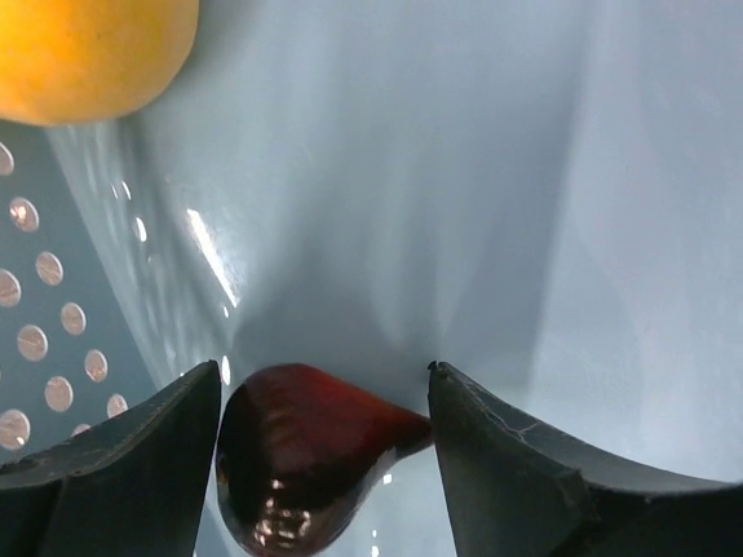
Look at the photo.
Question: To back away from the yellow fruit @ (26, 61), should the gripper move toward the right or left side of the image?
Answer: Right

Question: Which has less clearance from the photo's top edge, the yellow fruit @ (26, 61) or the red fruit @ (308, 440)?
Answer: The yellow fruit

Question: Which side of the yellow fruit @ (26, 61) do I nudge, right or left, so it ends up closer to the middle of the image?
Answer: Left

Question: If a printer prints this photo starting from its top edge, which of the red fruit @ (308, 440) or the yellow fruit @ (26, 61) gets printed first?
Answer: The yellow fruit

